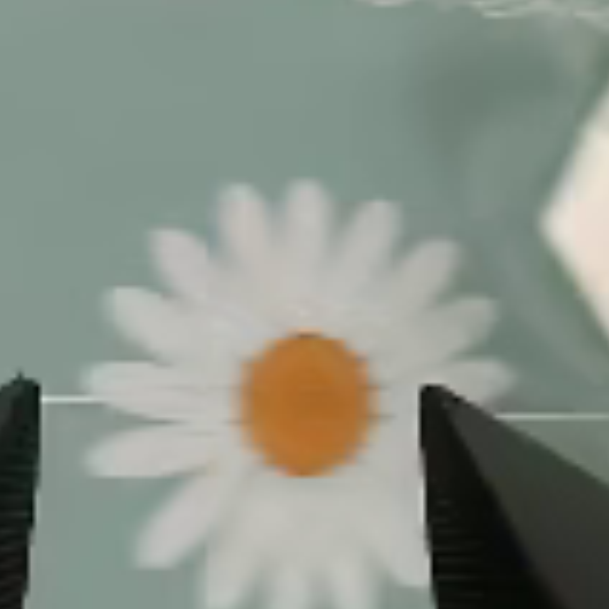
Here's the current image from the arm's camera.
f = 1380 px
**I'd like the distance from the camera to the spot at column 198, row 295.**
360 millimeters

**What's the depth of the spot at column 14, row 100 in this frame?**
340 millimeters

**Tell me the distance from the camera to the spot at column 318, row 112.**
365 millimeters

